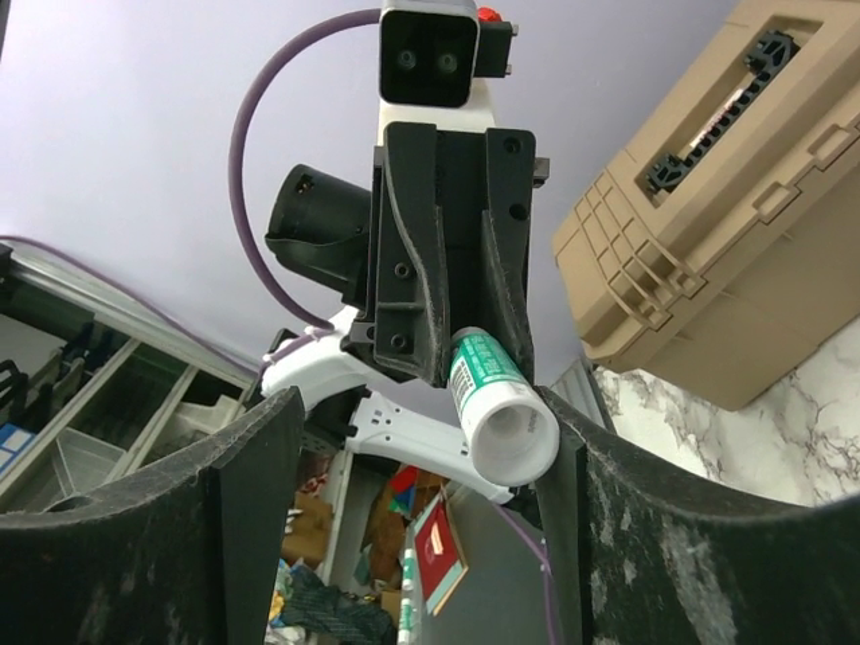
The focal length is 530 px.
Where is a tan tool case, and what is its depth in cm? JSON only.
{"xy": [727, 202], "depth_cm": 41.1}
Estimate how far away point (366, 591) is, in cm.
254.6
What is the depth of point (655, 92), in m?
0.668
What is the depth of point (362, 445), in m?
0.561
